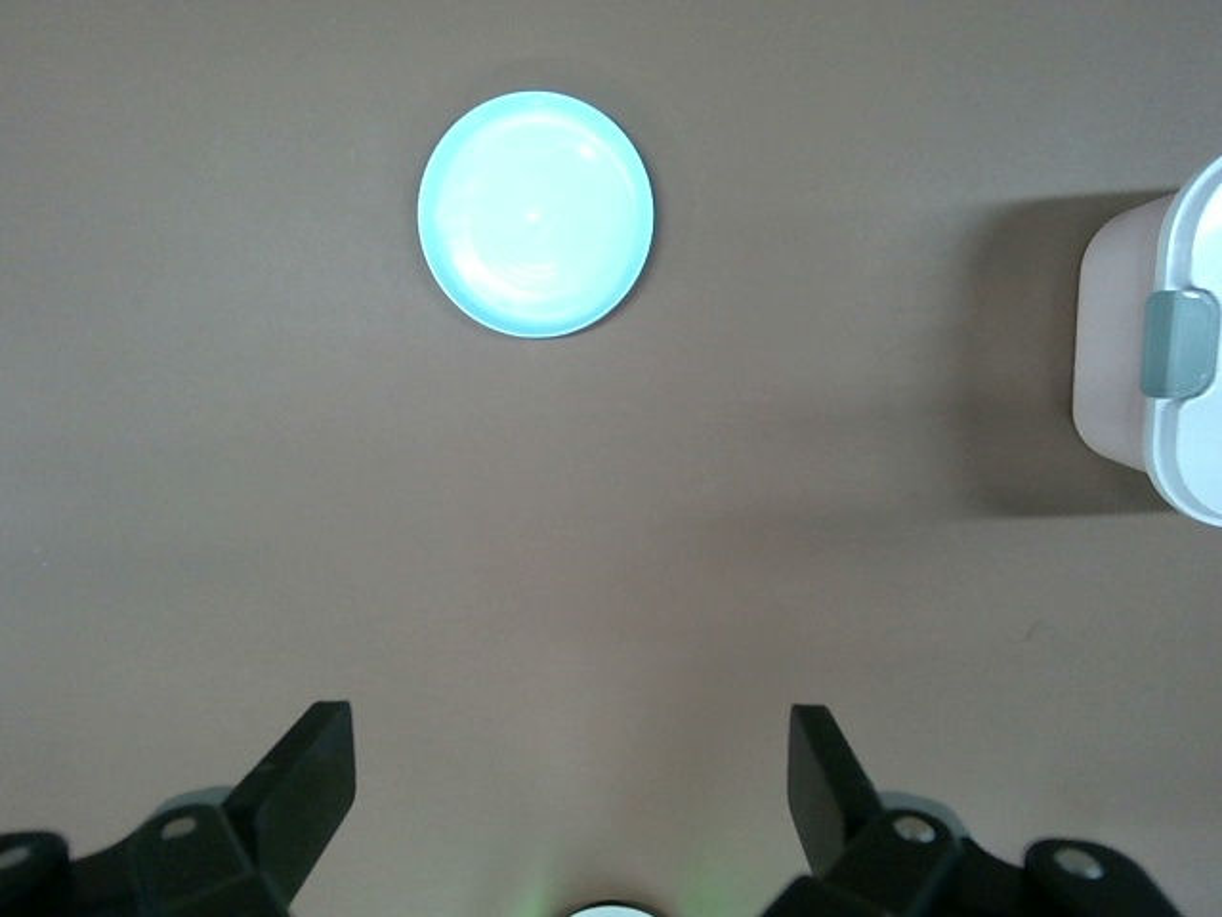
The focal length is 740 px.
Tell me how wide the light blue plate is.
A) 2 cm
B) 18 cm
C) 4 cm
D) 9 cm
B) 18 cm
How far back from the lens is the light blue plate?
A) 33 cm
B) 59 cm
B) 59 cm
